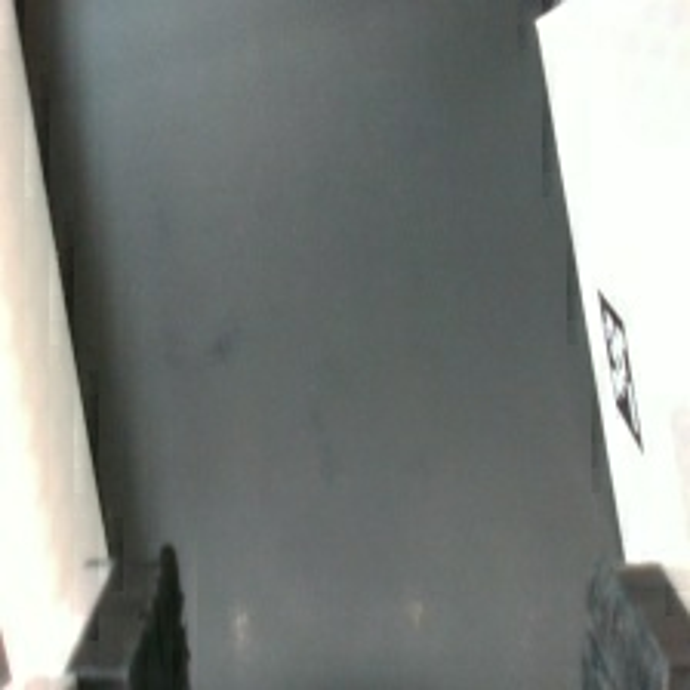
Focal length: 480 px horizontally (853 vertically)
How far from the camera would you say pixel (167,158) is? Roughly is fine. 6 in
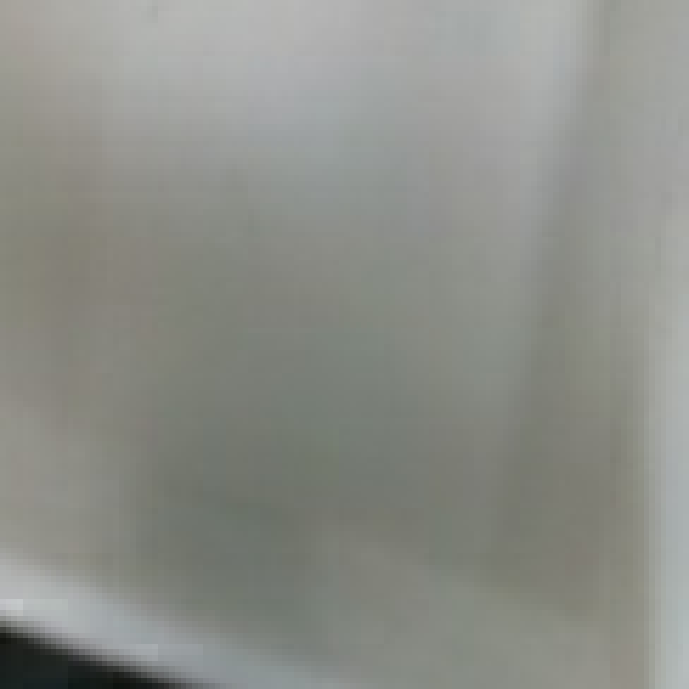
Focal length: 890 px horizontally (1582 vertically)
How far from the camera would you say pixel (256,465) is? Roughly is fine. 5 in
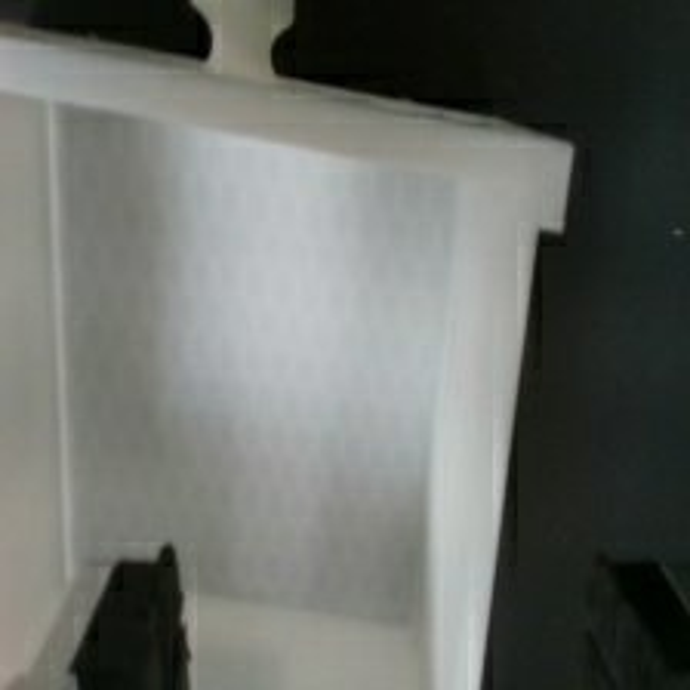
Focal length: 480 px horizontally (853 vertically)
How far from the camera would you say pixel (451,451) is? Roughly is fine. 5 in
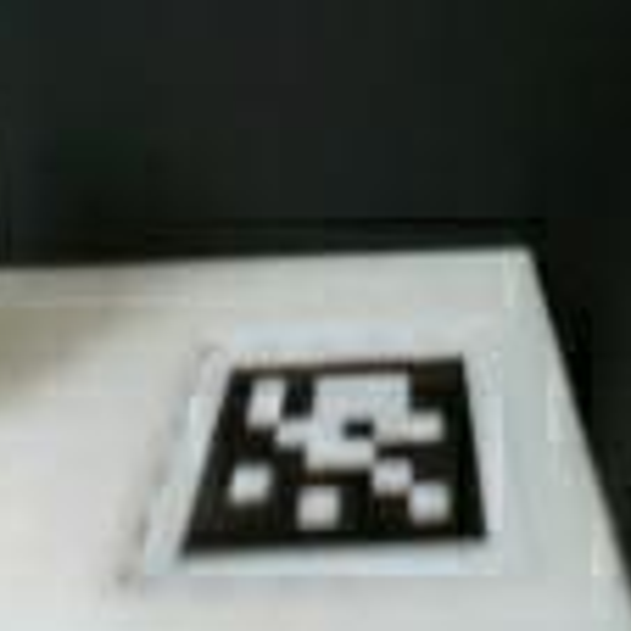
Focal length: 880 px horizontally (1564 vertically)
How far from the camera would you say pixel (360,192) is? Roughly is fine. 4 in
